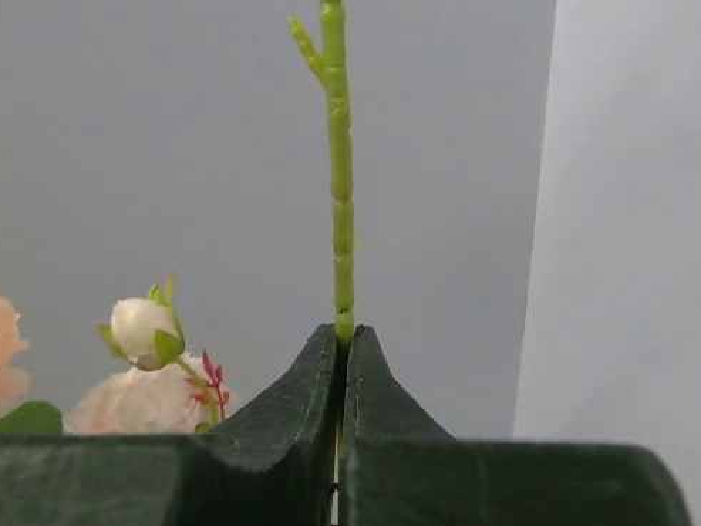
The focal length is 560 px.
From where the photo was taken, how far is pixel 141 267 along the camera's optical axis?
511mm

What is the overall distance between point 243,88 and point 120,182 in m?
0.13

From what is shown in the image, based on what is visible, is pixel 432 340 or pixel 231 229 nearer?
pixel 231 229

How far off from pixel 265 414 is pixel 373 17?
426 mm

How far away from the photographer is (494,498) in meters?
0.03

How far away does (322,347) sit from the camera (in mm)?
123

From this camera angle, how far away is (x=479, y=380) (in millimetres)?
625

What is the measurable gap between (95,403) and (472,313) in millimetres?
428

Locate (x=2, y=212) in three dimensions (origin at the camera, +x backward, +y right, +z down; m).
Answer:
(-0.466, -0.288, -0.042)

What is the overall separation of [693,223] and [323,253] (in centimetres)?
31.1

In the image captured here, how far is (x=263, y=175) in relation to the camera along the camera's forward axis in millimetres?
502

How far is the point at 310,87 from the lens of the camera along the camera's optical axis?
47.5 centimetres

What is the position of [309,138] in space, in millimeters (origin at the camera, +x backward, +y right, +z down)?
(-495, -36, -109)

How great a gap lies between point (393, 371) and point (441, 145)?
9.61 inches

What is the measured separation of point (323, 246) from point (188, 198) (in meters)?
0.13

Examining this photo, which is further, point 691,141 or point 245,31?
point 245,31

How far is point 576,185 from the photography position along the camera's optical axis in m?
0.47

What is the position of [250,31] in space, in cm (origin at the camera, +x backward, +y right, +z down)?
(-44.7, -7.9, -18.4)

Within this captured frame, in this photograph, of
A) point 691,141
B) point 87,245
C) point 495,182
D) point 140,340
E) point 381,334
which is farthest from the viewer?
point 381,334

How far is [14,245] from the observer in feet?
1.57

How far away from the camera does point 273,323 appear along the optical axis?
0.56 metres

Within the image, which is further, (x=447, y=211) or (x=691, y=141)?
(x=447, y=211)

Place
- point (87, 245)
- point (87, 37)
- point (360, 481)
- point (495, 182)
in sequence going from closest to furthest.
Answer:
point (360, 481), point (87, 37), point (87, 245), point (495, 182)
